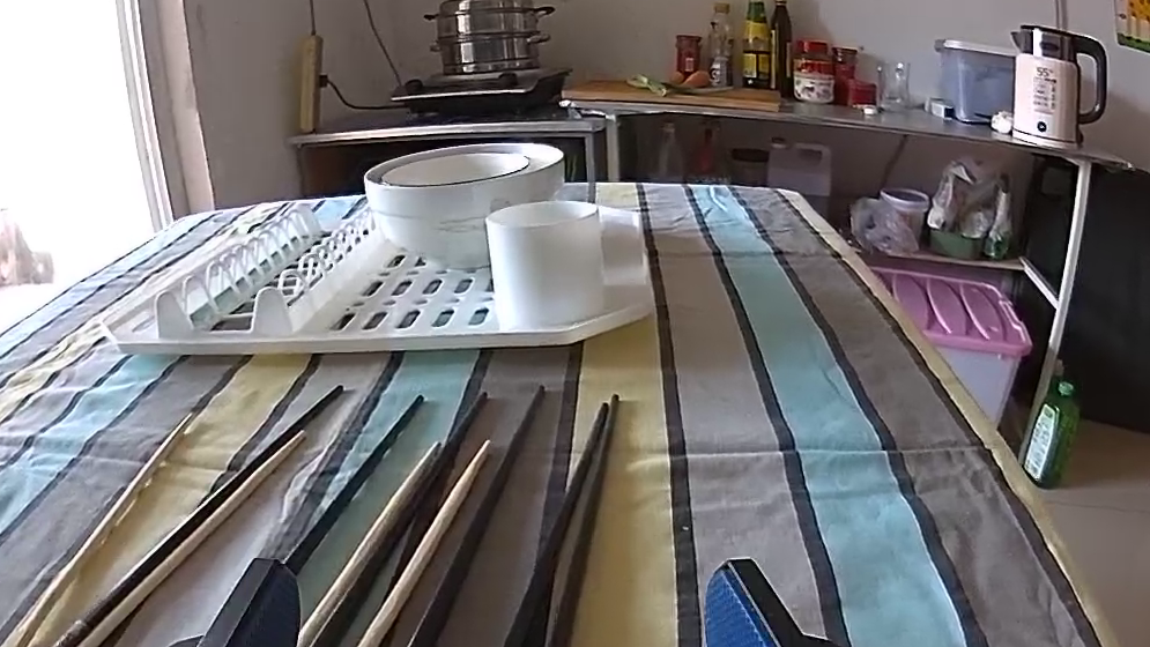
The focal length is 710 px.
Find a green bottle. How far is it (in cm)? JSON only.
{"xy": [1050, 446], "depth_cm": 119.2}
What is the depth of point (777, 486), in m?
0.28
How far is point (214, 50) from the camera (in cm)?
127.9
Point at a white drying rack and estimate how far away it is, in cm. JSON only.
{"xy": [342, 306], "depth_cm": 48.3}
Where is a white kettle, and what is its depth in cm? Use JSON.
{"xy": [1050, 113], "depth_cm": 97.1}
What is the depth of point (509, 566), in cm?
25.5
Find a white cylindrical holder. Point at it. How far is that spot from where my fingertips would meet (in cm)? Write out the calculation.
Where the fingertips would meet: pixel (501, 587), depth ≈ 12.9 cm
White cylindrical holder: pixel (542, 248), depth ≈ 39.3 cm
Forward = object depth - fingertip depth = 39.3 - 12.9 = 26.4 cm
Right of the fingertips ≈ 2.5 cm
Down from the fingertips ≈ -11.6 cm
Straight-line distance = √(forward² + right² + down²) = √(26.4² + 2.5² + (-11.6)²) = 28.9 cm
